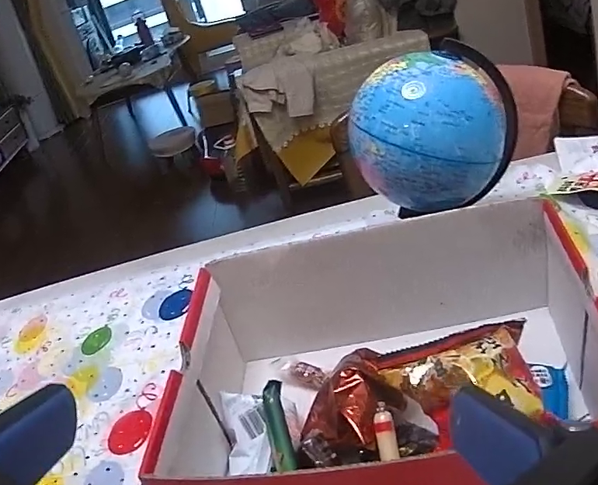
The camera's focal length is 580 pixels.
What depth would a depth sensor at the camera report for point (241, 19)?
~296 cm.

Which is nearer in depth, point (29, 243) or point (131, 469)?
Point (131, 469).

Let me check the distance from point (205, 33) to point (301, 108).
~280 cm.

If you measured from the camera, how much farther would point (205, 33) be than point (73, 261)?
~193 cm.

